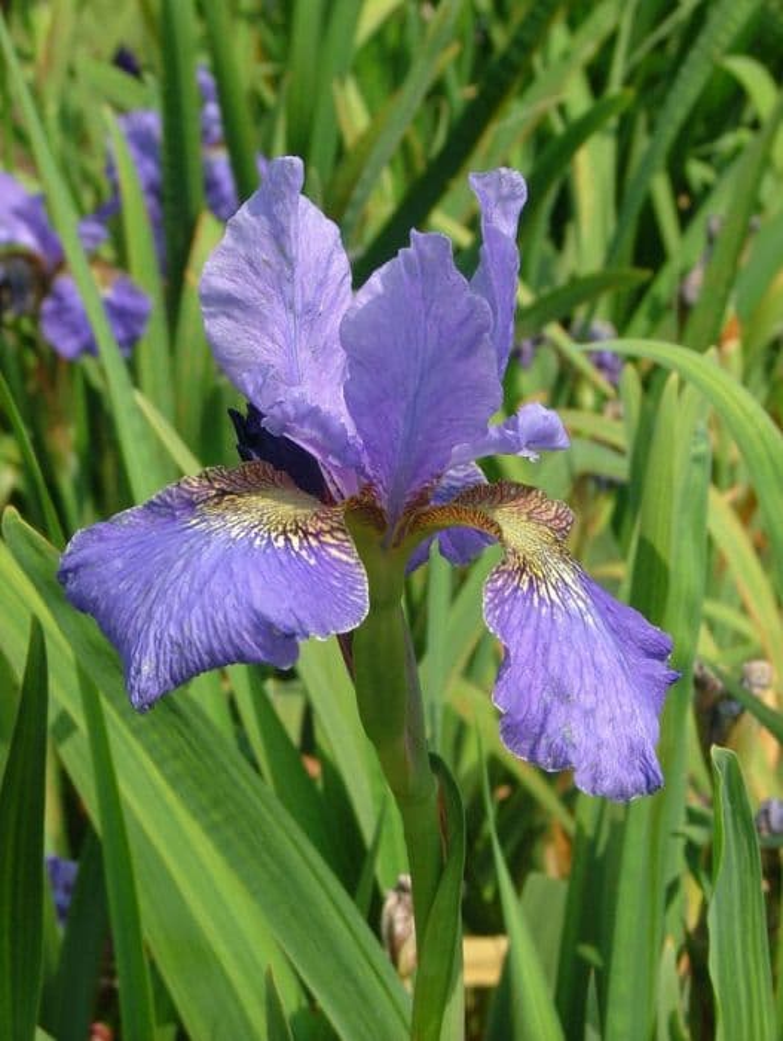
closer one (the drooping fall petal at (214,576), the surface at (541,891)) = the drooping fall petal at (214,576)
3D distance between the drooping fall petal at (214,576) and the iris petal at (284,313) = 5.7 centimeters
measured depth of the iris petal at (284,313) = 33.0 centimeters
farther from lens, the surface at (734,838) or the surface at (572,714) = the surface at (734,838)
Euclidean the surface at (572,714)–the surface at (541,891) = 16.1 centimeters
